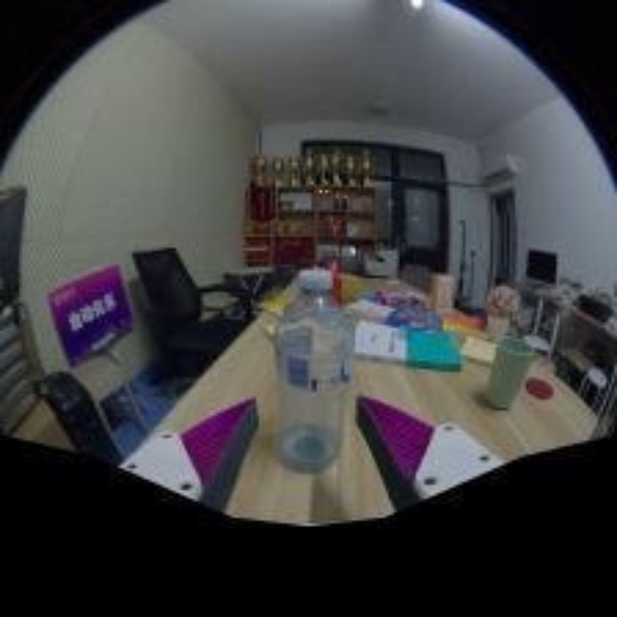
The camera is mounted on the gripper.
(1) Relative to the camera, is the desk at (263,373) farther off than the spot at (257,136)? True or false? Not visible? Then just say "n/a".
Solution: False.
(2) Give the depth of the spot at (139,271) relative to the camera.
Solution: 1.09 metres, roughly.
